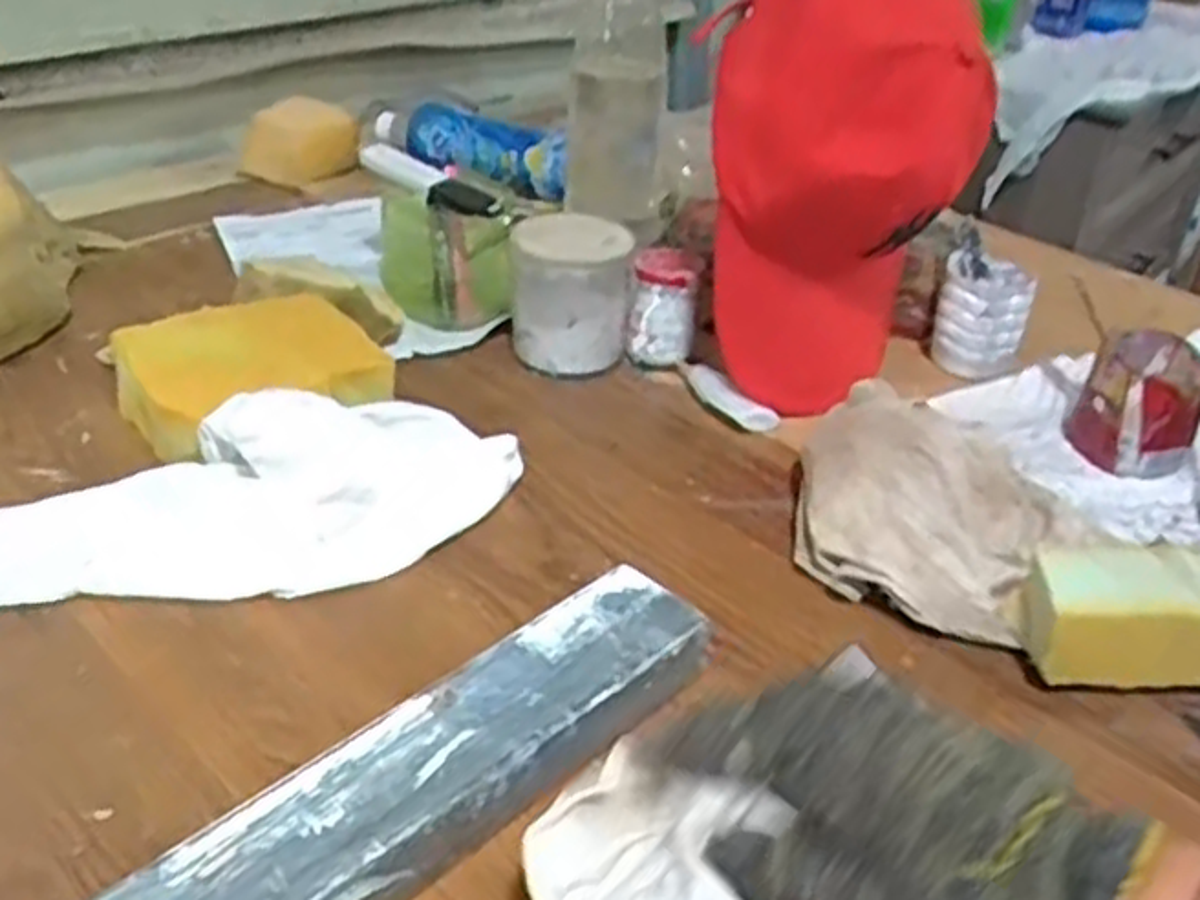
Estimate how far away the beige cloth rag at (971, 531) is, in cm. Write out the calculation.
Edge pixels: (833, 410), (1105, 544)
Real size ~ 16.8 cm
Size in the image = sqrt((1105 - 833)**2 + (544 - 410)**2) = 303 px
Focal length ~ 1150 px
Depth = focal length * real size / size in the image = 1150 * 16.8 / 303 = 63.8 cm
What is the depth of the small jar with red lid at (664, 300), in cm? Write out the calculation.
Edge pixels: (669, 246), (655, 368)
Real size ~ 8.6 cm
Size in the image = sqrt((669 - 655)**2 + (368 - 246)**2) = 123 px
Depth = focal length * real size / size in the image = 1150 * 8.6 / 123 = 80.4 cm
